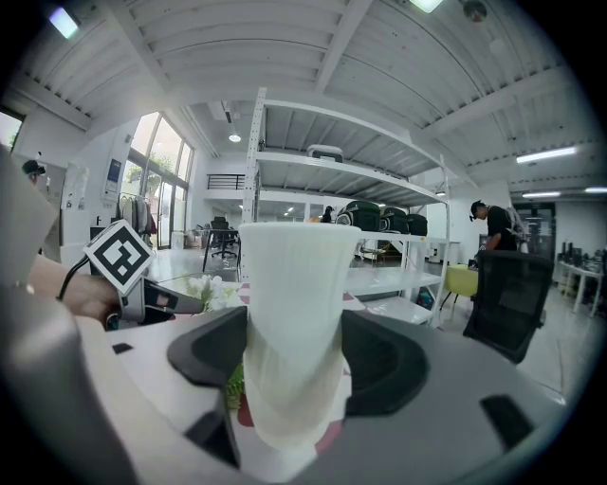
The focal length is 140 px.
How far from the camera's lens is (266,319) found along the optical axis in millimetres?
74

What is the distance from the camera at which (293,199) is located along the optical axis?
6.353 m

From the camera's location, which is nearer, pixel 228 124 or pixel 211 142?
pixel 228 124

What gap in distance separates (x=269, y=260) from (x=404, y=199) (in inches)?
70.75

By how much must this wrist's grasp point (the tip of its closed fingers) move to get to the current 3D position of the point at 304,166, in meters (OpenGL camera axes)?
(0.060, 0.512, -0.700)

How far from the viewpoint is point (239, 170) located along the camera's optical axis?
5762 mm

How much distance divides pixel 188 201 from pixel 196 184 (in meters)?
0.811

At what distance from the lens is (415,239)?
970 mm

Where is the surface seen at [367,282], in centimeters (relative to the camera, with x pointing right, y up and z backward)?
(55.6, -32.0, -102.5)

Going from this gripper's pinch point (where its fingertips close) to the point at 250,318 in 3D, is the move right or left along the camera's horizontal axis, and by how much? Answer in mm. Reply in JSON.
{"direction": "left", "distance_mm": 22}

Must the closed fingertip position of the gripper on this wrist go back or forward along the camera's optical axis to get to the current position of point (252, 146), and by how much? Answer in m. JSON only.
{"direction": "forward", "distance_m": 0.598}

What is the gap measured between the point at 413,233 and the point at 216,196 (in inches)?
266.60

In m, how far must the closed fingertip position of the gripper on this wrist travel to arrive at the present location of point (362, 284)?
1.038

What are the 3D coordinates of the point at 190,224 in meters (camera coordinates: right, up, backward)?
(-4.228, 0.675, -4.940)

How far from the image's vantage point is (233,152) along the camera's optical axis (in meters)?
5.616

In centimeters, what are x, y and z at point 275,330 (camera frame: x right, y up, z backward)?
(-1.2, -5.0, -7.3)

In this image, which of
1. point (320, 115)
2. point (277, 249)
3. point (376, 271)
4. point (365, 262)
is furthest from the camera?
point (365, 262)

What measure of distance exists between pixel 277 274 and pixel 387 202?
1.933m

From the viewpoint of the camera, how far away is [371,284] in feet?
3.218

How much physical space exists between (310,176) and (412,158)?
3.856ft

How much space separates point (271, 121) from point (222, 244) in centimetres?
297.9

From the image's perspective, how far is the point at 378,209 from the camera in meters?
1.031

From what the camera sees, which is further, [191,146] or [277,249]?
[191,146]

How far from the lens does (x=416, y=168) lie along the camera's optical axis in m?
1.295

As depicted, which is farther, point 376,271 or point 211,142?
point 211,142

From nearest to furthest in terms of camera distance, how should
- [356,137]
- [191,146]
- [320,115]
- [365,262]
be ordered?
[320,115] → [356,137] → [365,262] → [191,146]

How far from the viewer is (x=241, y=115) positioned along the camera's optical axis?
3567 mm
